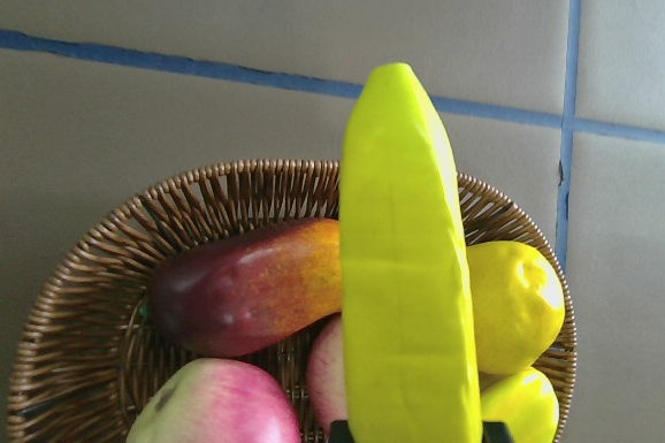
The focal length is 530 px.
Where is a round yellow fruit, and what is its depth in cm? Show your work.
Pixel: (514, 284)
Opposite edges: (512, 242), (524, 367)
Size in pixels = √((524 − 512)² + (367 − 242)²) = 126 px
True size ≈ 6.9 cm
Depth = focal length × true size / size in pixels = 530 × 6.9 / 126 = 29.0 cm
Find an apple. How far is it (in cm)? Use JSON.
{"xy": [215, 399], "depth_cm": 24.1}
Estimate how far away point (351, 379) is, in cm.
13.2
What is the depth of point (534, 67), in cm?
39.3
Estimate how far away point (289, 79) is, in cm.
33.4
